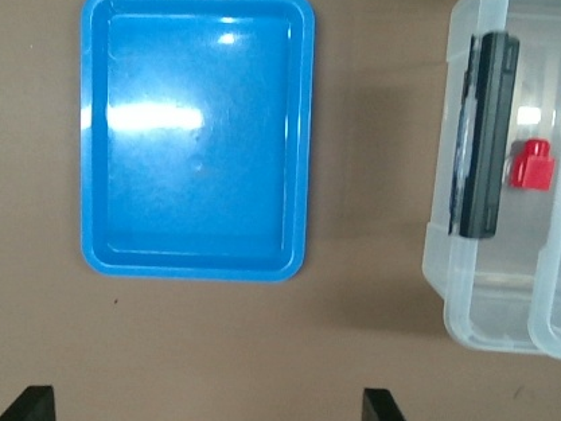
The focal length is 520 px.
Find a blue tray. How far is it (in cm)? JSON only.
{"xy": [197, 74], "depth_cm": 61.5}
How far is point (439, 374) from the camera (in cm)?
65.6
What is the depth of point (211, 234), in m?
0.639
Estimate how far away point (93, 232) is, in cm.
62.0
